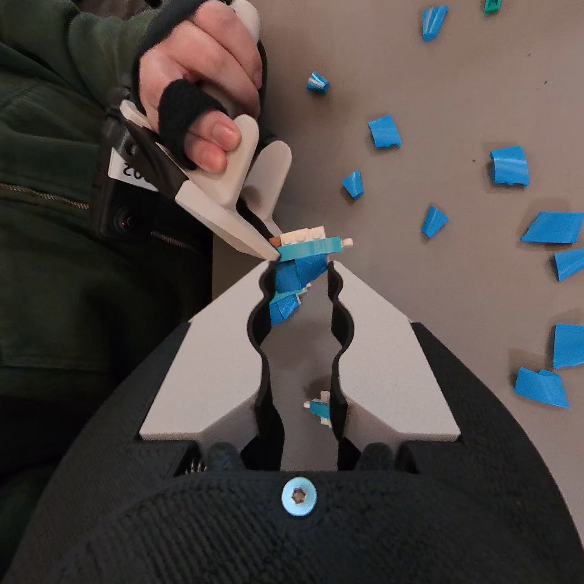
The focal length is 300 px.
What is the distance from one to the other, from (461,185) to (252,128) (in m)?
0.13

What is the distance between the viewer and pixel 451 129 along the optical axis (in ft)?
0.62

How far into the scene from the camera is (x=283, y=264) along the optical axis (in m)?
0.16

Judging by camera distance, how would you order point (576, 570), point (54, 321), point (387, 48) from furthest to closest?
point (54, 321) → point (387, 48) → point (576, 570)

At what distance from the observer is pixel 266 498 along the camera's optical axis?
50 mm

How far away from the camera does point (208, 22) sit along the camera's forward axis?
163mm

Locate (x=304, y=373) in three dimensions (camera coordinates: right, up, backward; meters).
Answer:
(0.012, -0.066, -0.243)

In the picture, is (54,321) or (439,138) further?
(54,321)

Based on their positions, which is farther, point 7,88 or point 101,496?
point 7,88

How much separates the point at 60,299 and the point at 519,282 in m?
0.35

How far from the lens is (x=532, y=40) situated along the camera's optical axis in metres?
0.17

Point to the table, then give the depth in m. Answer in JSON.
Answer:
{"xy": [447, 300], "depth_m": 0.189}

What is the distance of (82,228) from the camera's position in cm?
28.1

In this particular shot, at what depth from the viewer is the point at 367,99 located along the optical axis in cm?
21.7

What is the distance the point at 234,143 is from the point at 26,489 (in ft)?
1.01

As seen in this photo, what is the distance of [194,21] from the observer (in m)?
0.17

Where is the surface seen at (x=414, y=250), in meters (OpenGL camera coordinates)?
(0.084, 0.028, -0.200)
